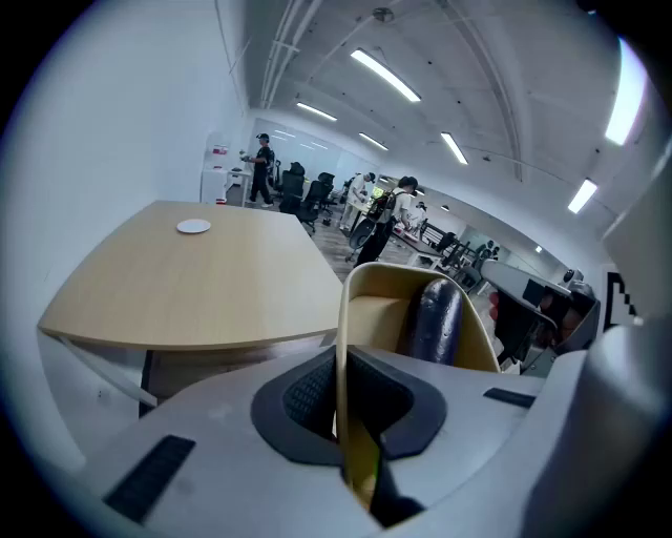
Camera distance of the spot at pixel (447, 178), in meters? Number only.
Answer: 3.498
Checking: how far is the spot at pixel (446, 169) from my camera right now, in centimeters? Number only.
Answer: 344.7
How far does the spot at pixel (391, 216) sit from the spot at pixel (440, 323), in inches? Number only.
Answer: 73.2
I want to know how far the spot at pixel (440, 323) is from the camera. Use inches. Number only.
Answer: 5.2
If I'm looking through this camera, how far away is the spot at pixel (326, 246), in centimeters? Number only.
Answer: 263.3
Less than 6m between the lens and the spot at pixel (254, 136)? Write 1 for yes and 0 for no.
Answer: 1
